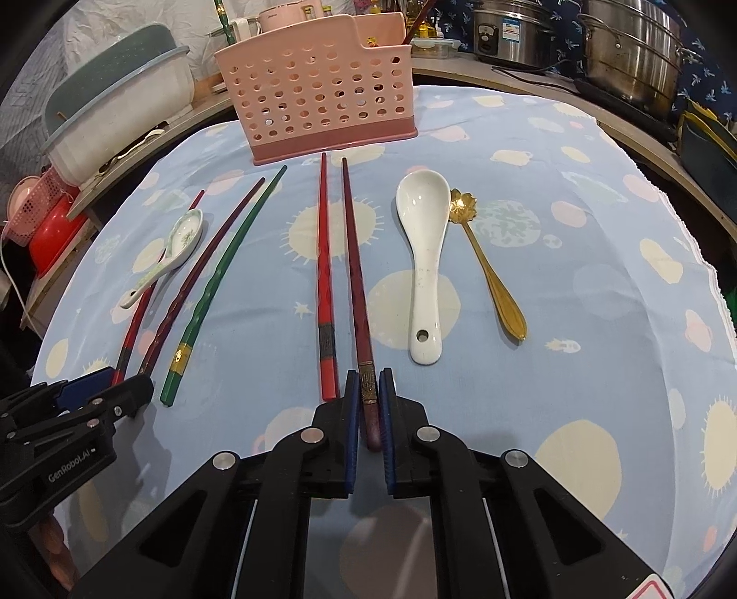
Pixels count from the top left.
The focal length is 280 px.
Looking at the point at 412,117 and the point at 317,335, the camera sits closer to the point at 317,335.
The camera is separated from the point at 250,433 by 12 cm.
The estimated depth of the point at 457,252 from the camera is 16 cm.
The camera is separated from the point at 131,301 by 15 cm.
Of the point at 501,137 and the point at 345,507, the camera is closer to the point at 345,507.
